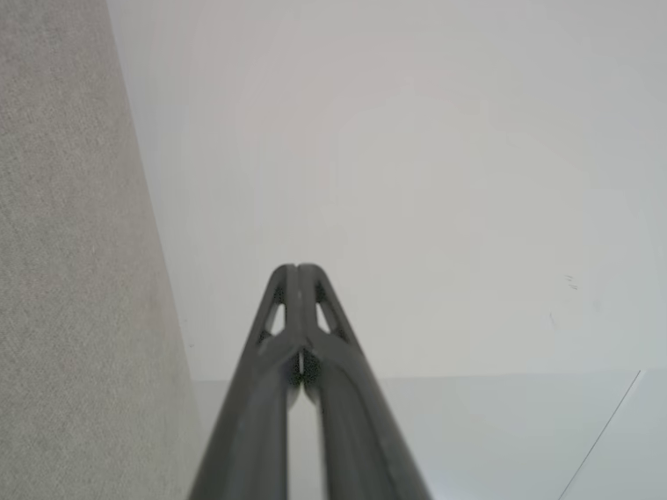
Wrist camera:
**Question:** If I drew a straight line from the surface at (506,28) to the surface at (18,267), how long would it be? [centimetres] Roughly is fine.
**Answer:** 50 cm.

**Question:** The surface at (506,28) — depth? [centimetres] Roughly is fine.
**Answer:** 47 cm.

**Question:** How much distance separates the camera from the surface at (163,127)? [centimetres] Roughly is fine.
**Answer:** 54 cm.

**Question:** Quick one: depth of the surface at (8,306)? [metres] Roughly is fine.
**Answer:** 0.20 m.

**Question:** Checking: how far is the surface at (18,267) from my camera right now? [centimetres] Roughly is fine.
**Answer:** 21 cm.

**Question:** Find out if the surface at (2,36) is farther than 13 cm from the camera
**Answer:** Yes.

